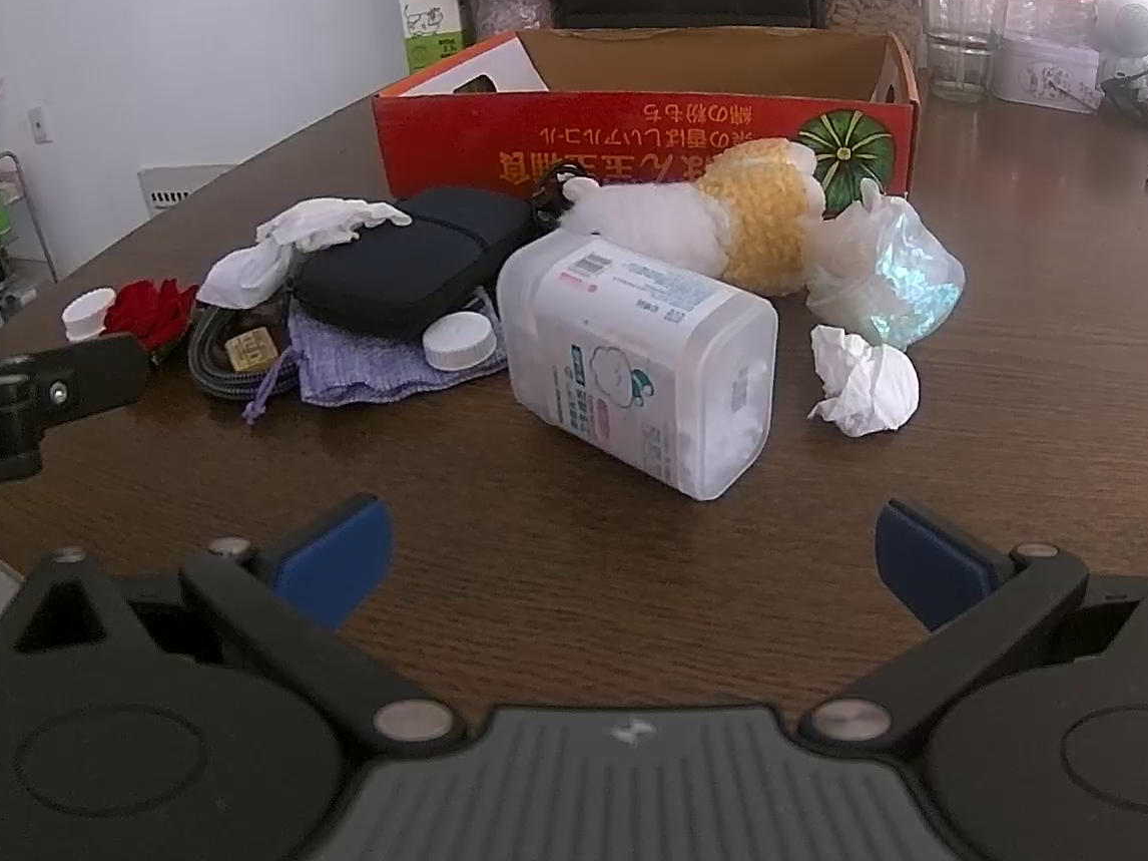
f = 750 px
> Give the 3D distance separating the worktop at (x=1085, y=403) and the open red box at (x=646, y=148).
25.7 cm
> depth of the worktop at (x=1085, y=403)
25.6 cm
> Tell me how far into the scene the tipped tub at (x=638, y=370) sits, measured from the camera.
21.2 cm
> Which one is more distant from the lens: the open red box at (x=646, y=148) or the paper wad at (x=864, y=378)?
the open red box
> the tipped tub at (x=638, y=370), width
6.5 cm
